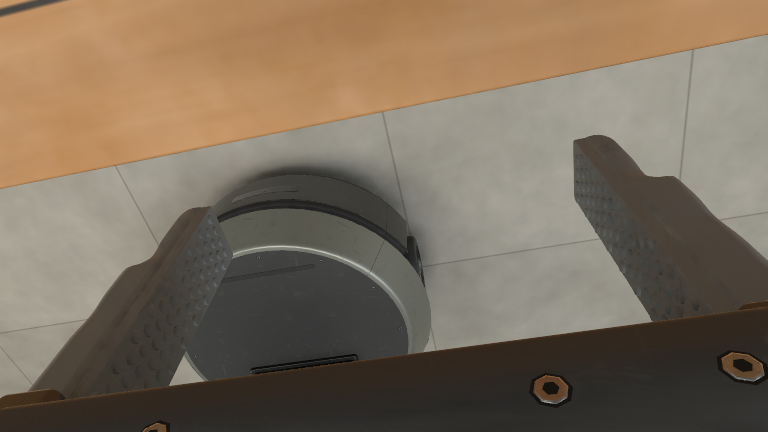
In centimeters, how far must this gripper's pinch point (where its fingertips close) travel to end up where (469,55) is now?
9.2

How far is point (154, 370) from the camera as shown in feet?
0.372

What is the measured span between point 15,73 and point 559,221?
3.508 ft

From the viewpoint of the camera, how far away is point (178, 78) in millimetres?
218

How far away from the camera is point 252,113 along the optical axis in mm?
225

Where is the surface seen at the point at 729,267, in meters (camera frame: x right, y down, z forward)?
(0.059, 0.009, 0.084)

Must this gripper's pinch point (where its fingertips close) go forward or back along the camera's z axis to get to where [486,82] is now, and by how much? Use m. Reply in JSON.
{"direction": "forward", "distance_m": 0.063}

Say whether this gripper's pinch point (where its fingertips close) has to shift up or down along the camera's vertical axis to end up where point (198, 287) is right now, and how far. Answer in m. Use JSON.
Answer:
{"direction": "down", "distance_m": 0.025}

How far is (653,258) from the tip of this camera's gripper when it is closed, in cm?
7.7

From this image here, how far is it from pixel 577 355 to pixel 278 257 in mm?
849

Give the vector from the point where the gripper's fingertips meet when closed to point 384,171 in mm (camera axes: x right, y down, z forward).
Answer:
(-1, -93, 916)

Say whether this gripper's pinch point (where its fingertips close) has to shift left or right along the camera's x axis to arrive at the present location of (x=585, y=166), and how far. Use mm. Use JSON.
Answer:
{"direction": "right", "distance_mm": 53}

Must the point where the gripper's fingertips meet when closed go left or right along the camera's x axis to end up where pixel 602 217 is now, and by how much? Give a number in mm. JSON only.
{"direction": "right", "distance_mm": 53}

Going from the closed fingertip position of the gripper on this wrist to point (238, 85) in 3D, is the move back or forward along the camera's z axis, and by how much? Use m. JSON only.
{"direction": "forward", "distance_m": 0.066}

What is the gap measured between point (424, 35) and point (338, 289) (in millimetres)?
747

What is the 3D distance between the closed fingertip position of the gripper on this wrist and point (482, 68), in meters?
0.093

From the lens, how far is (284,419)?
6.1 centimetres

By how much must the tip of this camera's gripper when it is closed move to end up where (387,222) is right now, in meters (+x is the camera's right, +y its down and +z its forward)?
(0.005, 0.018, 0.829)

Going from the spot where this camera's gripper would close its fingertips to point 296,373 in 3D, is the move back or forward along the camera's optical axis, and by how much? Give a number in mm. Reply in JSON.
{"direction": "back", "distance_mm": 85}

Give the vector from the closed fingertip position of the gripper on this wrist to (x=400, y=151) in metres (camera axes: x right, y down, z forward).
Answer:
(0.033, -0.133, 0.890)
